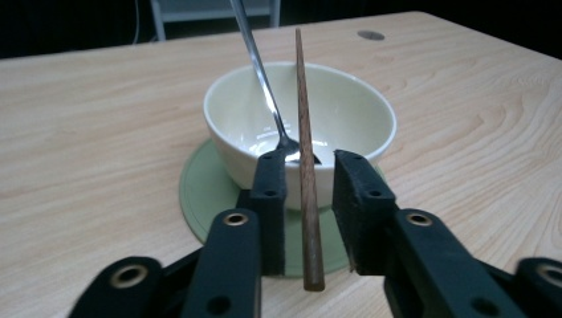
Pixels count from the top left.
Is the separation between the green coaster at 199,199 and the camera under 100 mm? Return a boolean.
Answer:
false
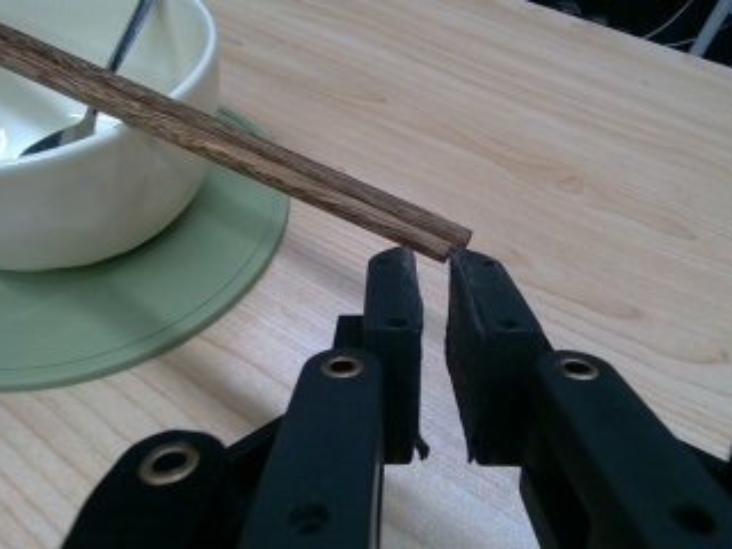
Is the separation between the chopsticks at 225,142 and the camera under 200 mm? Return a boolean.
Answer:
true
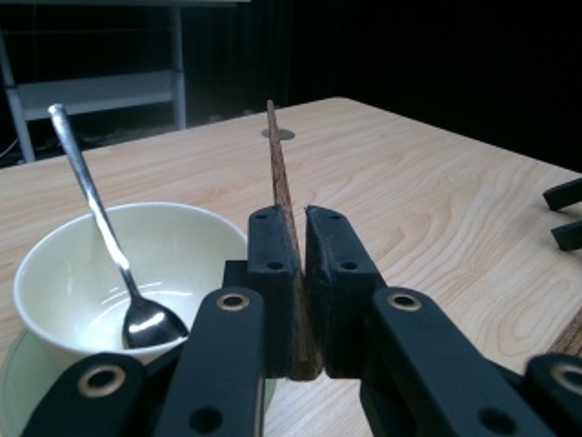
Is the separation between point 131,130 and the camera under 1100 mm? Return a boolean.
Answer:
false
